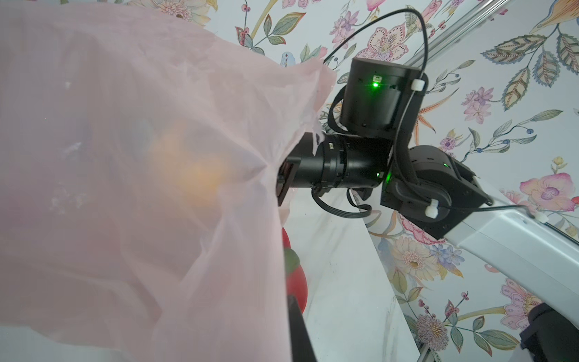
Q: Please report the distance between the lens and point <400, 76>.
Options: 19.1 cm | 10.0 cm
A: 19.1 cm
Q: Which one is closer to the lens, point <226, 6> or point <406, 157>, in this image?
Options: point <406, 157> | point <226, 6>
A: point <406, 157>
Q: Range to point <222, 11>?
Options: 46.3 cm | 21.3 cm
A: 46.3 cm
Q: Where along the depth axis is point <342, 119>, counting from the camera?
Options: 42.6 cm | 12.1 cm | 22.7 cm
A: 22.7 cm
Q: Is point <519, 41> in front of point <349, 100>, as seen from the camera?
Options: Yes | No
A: No
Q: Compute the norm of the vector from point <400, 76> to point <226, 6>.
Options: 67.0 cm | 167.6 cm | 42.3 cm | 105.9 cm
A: 42.3 cm
